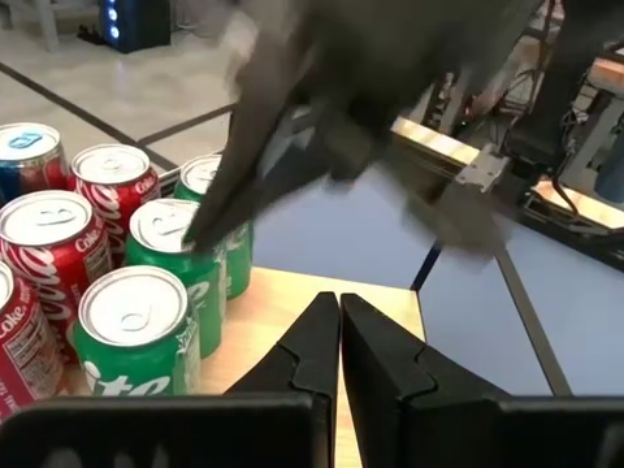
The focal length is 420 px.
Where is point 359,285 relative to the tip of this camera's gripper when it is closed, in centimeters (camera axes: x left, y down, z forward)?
(-4.2, 3.3, 33.1)

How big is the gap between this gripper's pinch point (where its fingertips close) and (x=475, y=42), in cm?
8.8

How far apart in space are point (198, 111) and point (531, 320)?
2.402 meters

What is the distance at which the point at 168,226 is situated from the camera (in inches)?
10.58

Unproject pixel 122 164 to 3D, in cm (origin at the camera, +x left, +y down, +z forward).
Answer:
(14.6, -5.4, 32.1)

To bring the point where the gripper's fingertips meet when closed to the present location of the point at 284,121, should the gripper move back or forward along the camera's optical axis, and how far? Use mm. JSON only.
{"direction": "forward", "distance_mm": 59}

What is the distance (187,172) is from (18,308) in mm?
154

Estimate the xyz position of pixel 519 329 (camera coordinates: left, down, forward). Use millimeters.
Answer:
(-238, 110, 487)

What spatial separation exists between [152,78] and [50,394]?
2820 millimetres

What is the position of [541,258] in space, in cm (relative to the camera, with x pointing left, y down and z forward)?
(-32.7, 3.4, 60.7)

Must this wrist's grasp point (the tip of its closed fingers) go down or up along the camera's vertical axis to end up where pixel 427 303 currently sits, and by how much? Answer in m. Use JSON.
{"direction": "down", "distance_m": 0.062}

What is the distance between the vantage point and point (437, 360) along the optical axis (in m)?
0.069

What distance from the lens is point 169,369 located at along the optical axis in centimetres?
21.6

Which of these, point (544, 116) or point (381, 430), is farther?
point (544, 116)

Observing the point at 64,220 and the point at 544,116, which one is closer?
the point at 64,220

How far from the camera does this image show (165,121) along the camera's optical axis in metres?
2.233

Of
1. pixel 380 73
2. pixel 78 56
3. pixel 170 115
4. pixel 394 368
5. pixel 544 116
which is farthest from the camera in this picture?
pixel 78 56

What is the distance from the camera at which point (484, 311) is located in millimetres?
503

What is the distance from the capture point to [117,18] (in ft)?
8.881

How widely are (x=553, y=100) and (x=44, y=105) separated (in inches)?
96.36

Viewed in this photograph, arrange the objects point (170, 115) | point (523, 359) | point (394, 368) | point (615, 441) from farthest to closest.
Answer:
point (170, 115), point (523, 359), point (394, 368), point (615, 441)

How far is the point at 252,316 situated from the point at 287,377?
1.075 feet

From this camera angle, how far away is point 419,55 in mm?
126

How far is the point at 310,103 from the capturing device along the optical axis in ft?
0.556

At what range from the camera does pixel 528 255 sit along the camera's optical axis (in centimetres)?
60.8

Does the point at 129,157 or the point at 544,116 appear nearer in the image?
the point at 129,157

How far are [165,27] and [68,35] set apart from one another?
739 millimetres
